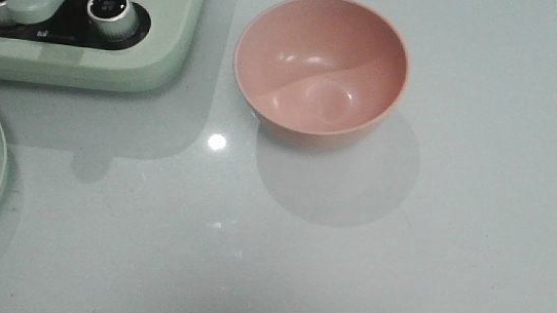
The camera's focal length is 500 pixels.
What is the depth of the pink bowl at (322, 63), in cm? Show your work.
Actual size: about 12.8 cm
Edges: (255, 110), (391, 25)
Size in the image = sqrt((391 - 255)^2 + (110 - 25)^2) = 160 px
Depth = focal length * actual size / size in the image = 500 * 12.8 / 160 = 40.0 cm
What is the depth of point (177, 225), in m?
0.39
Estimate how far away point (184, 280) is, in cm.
37.6
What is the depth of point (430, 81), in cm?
45.9
